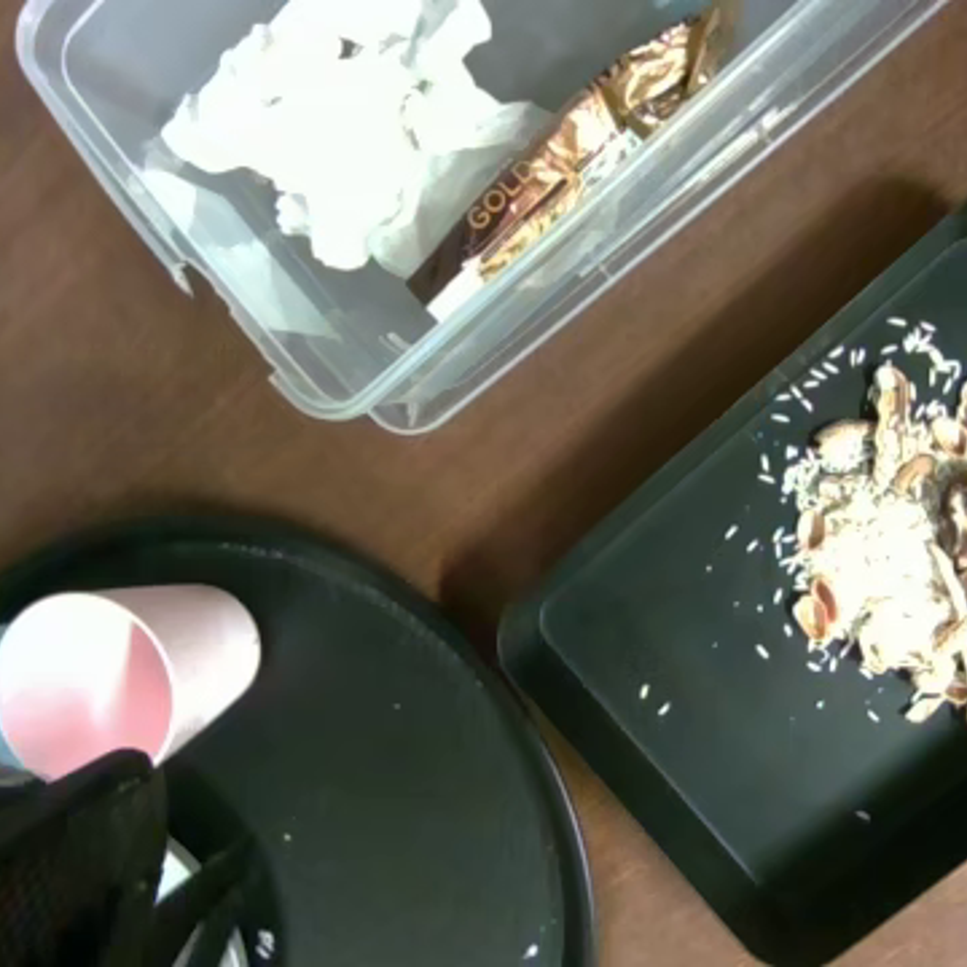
(1) Which way to the gold-brown wrapper @ (640,92) from the tool tip, left or right? Tell me briefly.
Solution: Pretty sure it's right.
(2) Give the lateral move that would center the gripper on the shallow black tray @ (783,753). A rough figure will do. Tell me briefly.
Solution: About 9cm right.
(3) How far off is the shallow black tray @ (783,753) from whoever took this picture? A rough figure will do. Tell me briefly.
Solution: Its depth is about 37cm.
(4) How far away along the pointing direction is the gold-brown wrapper @ (640,92) from the gripper fingertips? A rough figure will do. Tell me briefly.
Solution: Still 30cm.
(5) Which way, up or down in its own camera frame, should the end effector shift to point directly at the gold-brown wrapper @ (640,92)? Tell me briefly.
Solution: Go up to aim at the gold-brown wrapper @ (640,92).
